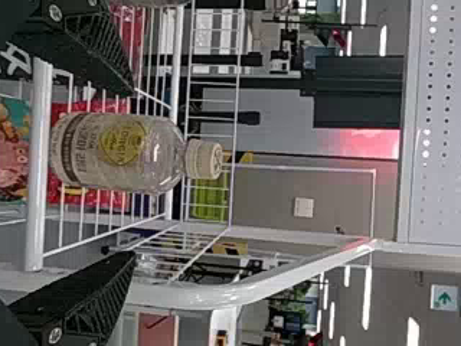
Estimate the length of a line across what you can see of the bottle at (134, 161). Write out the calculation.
True size ≈ 5.7 cm
Opposite edges: (132, 190), (139, 116)
Apparent size = √((139 − 132)² + (190 − 116)²) = 74 px
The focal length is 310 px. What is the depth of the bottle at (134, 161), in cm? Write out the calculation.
Distance = focal length × true size / apparent size = 310 × 5.7 / 74 = 23.9 cm
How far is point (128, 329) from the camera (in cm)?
172.9
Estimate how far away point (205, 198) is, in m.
1.850
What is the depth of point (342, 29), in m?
6.260
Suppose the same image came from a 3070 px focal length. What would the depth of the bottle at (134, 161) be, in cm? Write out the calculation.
Distance = focal length × true size / apparent size = 3070 × 5.7 / 74 = 236.5 cm
